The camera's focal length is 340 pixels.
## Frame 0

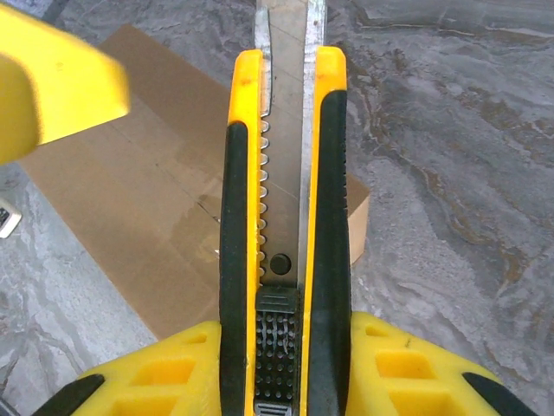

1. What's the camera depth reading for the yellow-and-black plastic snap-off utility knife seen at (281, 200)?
around 8.6 cm
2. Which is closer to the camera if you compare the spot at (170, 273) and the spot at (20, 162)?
the spot at (170, 273)
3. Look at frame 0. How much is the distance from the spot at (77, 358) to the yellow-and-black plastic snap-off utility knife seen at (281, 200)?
around 39.9 cm
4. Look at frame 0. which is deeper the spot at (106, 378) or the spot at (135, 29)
the spot at (135, 29)
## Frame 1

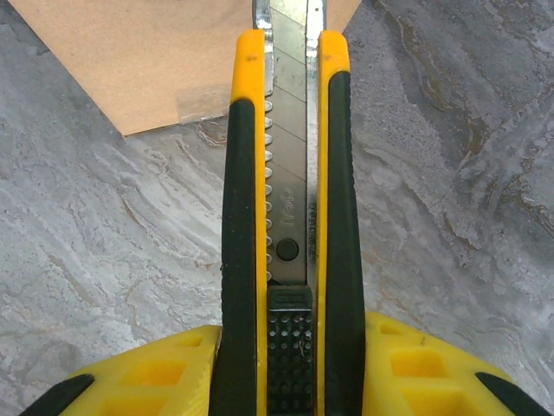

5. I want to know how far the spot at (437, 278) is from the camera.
around 25.9 cm
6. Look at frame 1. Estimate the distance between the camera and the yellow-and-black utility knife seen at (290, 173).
around 8.6 cm
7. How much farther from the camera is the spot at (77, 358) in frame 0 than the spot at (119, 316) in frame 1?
14.5 cm
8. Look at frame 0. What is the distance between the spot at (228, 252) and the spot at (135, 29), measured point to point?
around 23.9 cm
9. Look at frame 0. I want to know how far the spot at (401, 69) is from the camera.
around 37.1 cm
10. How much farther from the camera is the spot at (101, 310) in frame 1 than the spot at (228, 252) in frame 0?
14.1 cm
